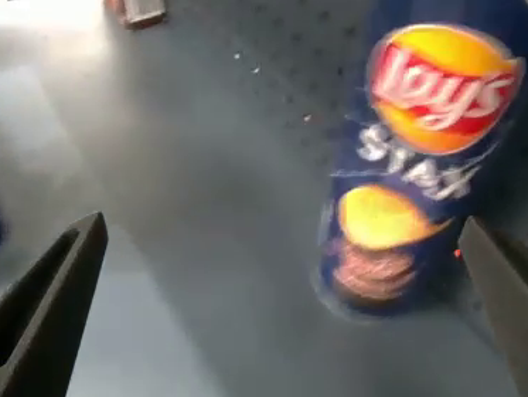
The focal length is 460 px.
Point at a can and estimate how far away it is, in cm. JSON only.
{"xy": [462, 40], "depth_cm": 15.0}
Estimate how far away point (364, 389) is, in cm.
27.1
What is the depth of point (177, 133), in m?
0.40
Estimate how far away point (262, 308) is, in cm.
30.1
